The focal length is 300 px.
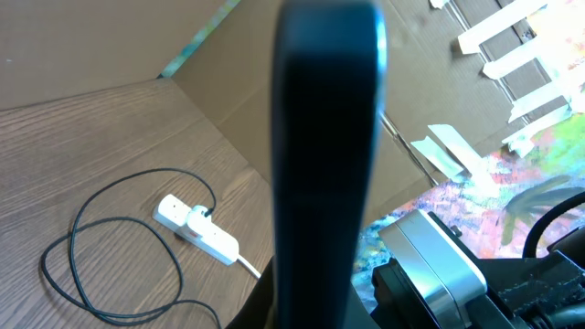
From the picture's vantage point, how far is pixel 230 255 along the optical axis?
2.140 ft

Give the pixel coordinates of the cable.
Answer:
(82, 251)

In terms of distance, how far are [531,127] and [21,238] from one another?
3.885 ft

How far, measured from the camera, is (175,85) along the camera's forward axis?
0.94 meters

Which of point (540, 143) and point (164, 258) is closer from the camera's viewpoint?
point (164, 258)

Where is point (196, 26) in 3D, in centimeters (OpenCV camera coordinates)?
(-26.0, -37.5, 79.7)

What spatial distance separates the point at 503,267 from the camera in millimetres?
113

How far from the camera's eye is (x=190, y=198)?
694 millimetres

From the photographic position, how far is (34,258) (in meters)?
0.40

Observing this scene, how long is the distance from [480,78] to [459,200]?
1.308 feet

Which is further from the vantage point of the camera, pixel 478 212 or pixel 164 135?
pixel 478 212

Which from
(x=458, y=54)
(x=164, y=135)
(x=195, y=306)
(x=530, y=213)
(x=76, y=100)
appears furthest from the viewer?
(x=530, y=213)

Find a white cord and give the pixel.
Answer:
[249,266]

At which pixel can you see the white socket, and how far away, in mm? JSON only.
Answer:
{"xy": [197, 228], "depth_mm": 589}

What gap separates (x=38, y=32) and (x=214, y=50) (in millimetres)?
521

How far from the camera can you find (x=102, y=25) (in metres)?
0.50

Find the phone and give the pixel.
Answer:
(330,137)

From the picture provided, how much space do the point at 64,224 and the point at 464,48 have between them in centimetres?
98.6

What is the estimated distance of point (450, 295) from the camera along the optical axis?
0.11 meters

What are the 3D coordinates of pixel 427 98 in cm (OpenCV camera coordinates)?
(39.4, -19.7, 87.0)

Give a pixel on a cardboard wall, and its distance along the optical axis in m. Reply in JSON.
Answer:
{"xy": [119, 46], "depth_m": 0.586}

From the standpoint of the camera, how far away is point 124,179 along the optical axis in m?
0.58
